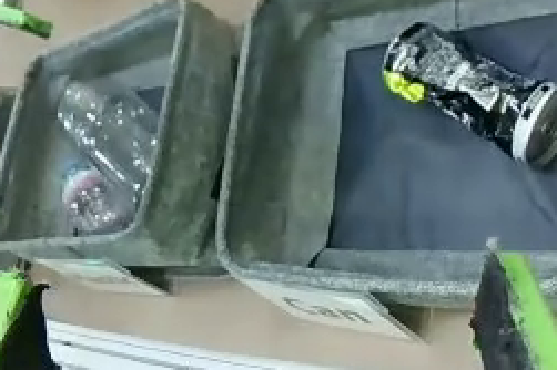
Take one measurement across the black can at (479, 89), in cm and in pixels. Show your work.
Physical size ~ 4.4 cm
Opposite edges: (463, 123), (492, 63)
Size in the image = sqrt((492 - 463)**2 + (123 - 63)**2) = 67 px
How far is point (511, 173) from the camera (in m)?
0.505
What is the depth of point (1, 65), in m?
1.107
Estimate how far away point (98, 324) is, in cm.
78.2
